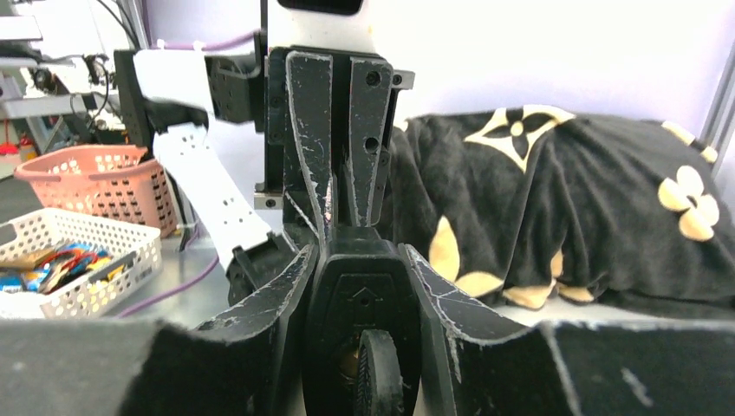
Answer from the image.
Input: How far does pixel (554, 58) lie from the point of view of this shot? Give it in cm. No need to be exact. Leave out the unit.
Output: 65
Input: Give the depth of pixel (190, 168) relative to the camera. Give it in cm. No need to be exact. Leave out the unit.
Output: 47
Input: How far does the camera sit from pixel (510, 42)? Give it in cm. No need to be exact. Leave out the unit.
Output: 64
Input: Out of pixel (692, 244) and pixel (442, 82), which one is the farther away?
Output: pixel (442, 82)
Input: What's the distance from my viewpoint to pixel (615, 20)? Give it in cm. No need to be exact. Leave out the unit.
Output: 62
Input: So how far away from us is pixel (712, 130) in this picture? Give it in cm. No need to be exact. Leave out the unit.
Output: 68
Input: How far is pixel (712, 130) to pixel (190, 168)? Give it in cm. No need to be exact. Leave out the unit.
Output: 88
